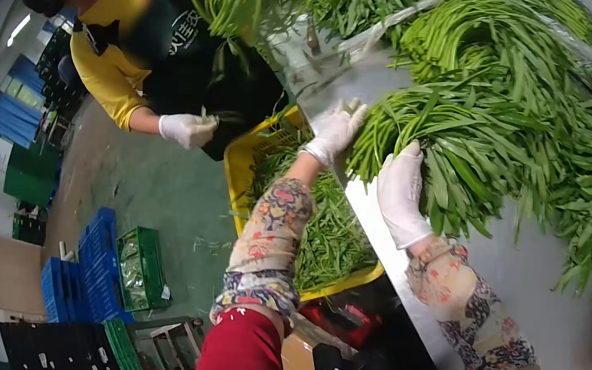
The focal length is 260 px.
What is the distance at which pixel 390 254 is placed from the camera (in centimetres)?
42.3

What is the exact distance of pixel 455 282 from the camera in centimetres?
23.9

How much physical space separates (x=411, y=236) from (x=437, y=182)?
4.56 inches

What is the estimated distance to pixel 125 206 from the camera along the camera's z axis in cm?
192.0

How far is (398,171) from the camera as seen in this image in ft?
1.051

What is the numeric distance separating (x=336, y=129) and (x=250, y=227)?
8.66 inches

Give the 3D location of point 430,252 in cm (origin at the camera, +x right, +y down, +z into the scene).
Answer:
(15.4, 8.0, 26.2)

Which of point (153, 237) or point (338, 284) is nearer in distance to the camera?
point (338, 284)

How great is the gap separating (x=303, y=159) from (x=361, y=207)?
0.152m

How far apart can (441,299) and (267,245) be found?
22.3 centimetres

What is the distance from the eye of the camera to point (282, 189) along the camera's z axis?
34.8 cm

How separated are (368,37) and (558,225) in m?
0.594

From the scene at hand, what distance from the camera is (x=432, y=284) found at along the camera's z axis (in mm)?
263

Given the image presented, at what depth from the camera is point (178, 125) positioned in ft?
1.628

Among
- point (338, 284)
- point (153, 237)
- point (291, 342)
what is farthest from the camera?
point (153, 237)

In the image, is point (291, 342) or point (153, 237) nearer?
point (291, 342)

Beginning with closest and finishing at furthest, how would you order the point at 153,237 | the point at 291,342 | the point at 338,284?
1. the point at 291,342
2. the point at 338,284
3. the point at 153,237

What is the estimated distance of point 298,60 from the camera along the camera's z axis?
0.625 m

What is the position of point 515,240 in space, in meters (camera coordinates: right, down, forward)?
(0.390, 0.103, 0.328)

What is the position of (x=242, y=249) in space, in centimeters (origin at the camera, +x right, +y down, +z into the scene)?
(-6.6, 7.6, 29.7)

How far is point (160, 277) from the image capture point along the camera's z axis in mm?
1661

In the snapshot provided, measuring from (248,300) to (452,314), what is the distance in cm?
23.2
